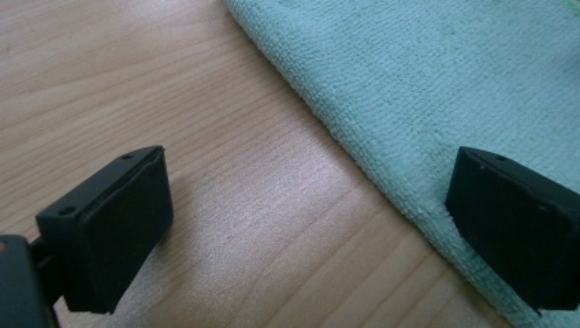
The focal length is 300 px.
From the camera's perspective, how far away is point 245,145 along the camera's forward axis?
10.7 cm

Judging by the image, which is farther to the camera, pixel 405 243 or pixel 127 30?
pixel 127 30

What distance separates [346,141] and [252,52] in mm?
59

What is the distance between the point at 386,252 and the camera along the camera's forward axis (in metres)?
0.094

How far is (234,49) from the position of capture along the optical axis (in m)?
0.125

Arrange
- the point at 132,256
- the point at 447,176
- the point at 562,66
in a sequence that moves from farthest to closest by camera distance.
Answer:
the point at 562,66
the point at 447,176
the point at 132,256

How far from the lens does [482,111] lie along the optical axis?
3.96 inches

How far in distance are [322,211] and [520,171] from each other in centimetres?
5.4

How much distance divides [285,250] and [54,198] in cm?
7.8

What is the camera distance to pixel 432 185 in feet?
0.292

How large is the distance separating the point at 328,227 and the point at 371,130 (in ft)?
0.111

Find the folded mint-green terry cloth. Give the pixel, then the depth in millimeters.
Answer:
(437,88), 103 millimeters

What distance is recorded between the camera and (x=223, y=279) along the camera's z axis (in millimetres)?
89

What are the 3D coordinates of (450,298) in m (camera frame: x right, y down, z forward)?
(0.048, 0.040, 0.089)

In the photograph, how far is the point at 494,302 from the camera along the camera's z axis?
80 millimetres

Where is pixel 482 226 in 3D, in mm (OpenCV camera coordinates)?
(49, 16, 75)

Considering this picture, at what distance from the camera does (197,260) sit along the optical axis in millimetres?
91

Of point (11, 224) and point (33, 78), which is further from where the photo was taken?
point (33, 78)
